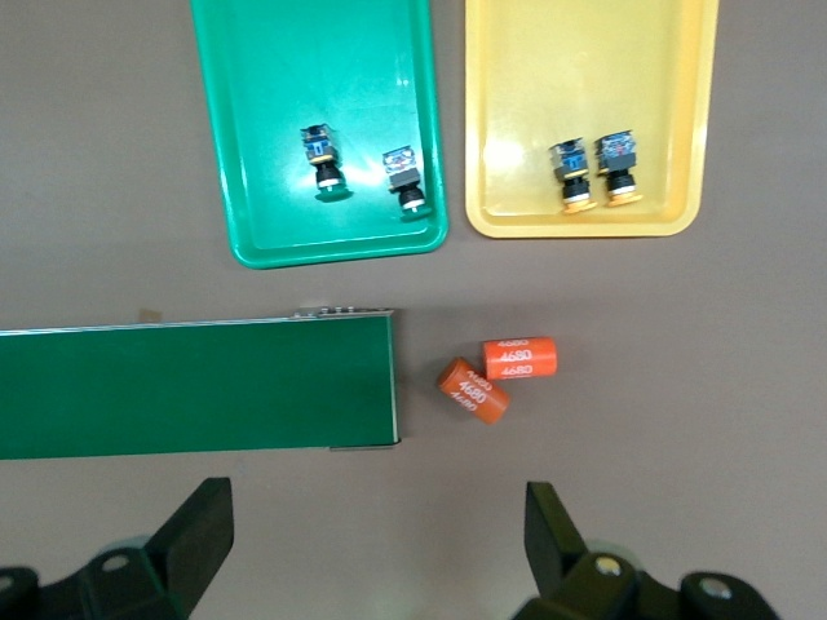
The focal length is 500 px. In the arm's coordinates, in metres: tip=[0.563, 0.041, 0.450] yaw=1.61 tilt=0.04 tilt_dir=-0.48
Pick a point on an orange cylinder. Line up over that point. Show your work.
Orange cylinder: pixel (460, 381)
Going straight down, the gripper lands at: (411, 305)
Error right in the picture ~ 0.058 m
Error up in the picture ~ -0.087 m
Picture right, in the arm's axes = (cos(yaw), sin(yaw)) = (cos(1.61), sin(1.61)) = (-0.039, 0.999)
Picture up, in the arm's axes = (-sin(yaw), cos(yaw)) = (-0.999, -0.039)
Move = error right * picture right + error up * picture up = 0.058 * (-0.039, 0.999) + (-0.087) * (-0.999, -0.039) = (0.085, 0.061) m
Target = tip + move = (0.563, 0.041) + (0.085, 0.061) = (0.648, 0.102) m
Distance to move = sqrt(0.085**2 + 0.061**2) = 0.105 m
Lined up before moving (within 0.02 m)? 0.105 >= 0.02, so no
